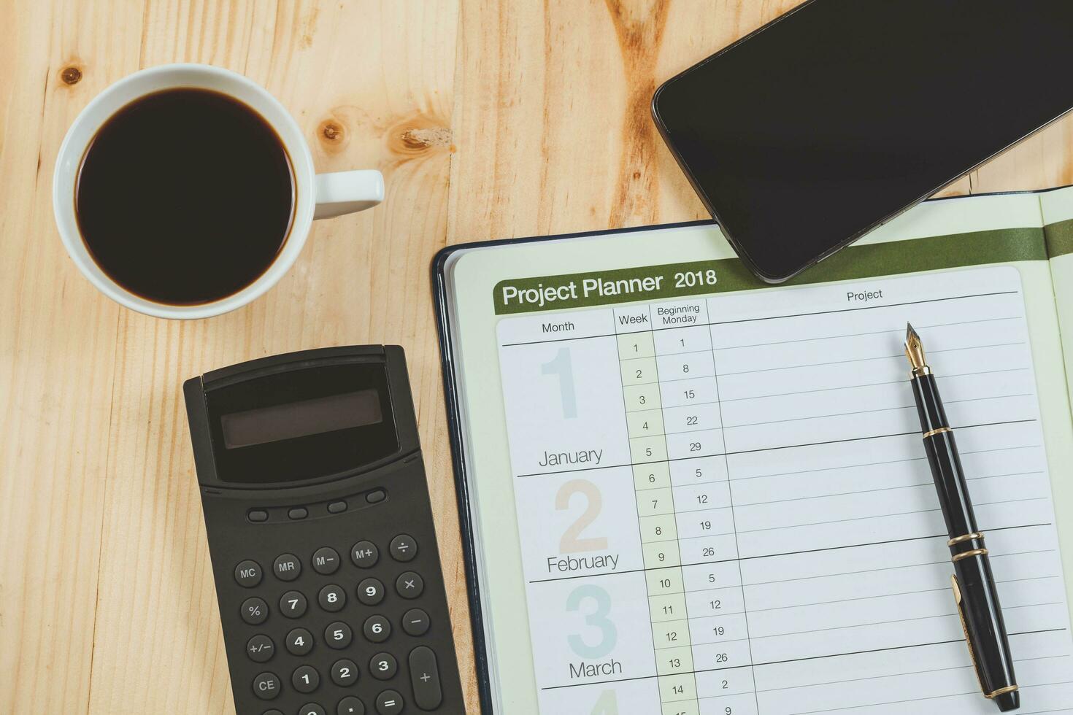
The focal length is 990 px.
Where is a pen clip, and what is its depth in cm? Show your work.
Position in the image: (967, 634)
Edge pixels: (951, 575), (985, 696)
Size in pixels = √((985 − 951)² + (696 − 575)²) = 126 px
True size ≈ 4.6 cm
Depth = focal length × true size / size in pixels = 990 × 4.6 / 126 = 36.1 cm
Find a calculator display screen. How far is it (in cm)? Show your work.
Position in the image: (301, 422)
Edge pixels: (212, 440), (390, 408)
Size in pixels = √((390 − 212)² + (440 − 408)²) = 181 px
True size ≈ 6.4 cm
Depth = focal length × true size / size in pixels = 990 × 6.4 / 181 = 35.0 cm
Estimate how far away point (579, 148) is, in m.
0.380
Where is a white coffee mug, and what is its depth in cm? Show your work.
Position in the image: (285, 125)
Edge pixels: (56, 171), (381, 193)
Size in pixels = √((381 − 56)² + (193 − 171)²) = 326 px
True size ≈ 10.5 cm
Depth = focal length × true size / size in pixels = 990 × 10.5 / 326 = 31.9 cm
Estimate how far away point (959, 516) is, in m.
0.361
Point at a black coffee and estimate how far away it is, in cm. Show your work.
Position in the image: (185, 196)
Edge pixels: (86, 241), (285, 151)
Size in pixels = √((285 − 86)² + (241 − 151)²) = 218 px
True size ≈ 7.3 cm
Depth = focal length × true size / size in pixels = 990 × 7.3 / 218 = 33.2 cm
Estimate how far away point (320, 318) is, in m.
0.369
